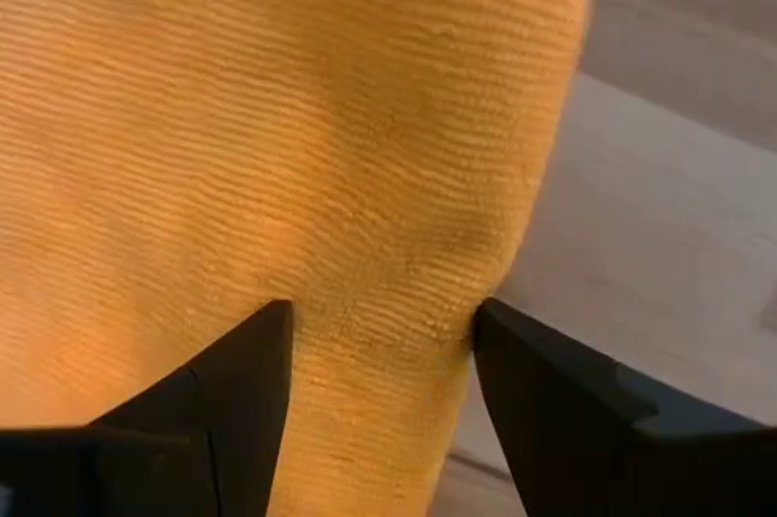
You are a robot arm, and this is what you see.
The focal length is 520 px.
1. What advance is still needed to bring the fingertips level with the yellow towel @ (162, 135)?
0.020 metres
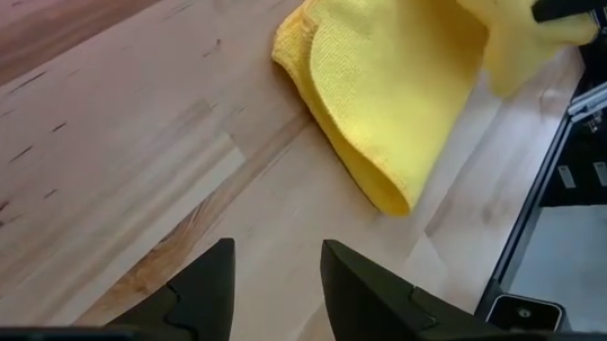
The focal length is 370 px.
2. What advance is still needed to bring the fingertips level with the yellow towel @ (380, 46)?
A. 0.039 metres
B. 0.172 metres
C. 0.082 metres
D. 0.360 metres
B
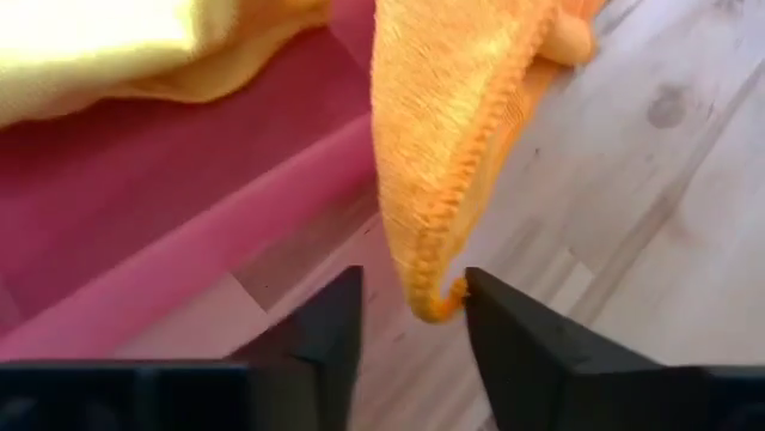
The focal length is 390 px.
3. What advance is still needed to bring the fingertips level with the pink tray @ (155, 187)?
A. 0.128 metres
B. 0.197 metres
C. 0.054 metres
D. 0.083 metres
C
